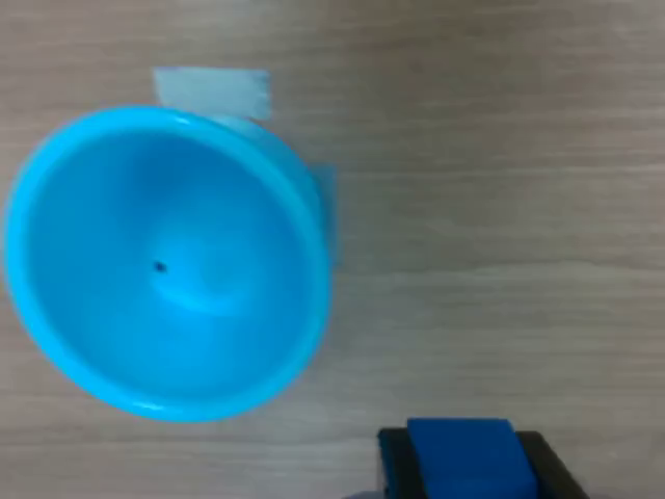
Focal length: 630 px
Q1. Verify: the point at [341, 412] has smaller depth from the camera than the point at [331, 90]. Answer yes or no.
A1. No.

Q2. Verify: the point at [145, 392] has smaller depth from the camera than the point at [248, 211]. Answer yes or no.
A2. Yes.

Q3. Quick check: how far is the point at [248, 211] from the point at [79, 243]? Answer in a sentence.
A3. It comes to 6 cm.

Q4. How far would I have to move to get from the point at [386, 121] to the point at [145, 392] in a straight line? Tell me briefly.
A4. Roughly 13 cm.

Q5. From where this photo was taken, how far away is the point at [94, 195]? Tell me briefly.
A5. About 22 cm from the camera.

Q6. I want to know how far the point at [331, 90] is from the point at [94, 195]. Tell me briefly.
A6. Roughly 10 cm.

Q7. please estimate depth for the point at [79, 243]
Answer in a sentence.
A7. It's 23 cm away.

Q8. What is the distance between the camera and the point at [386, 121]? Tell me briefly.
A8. 25 cm.

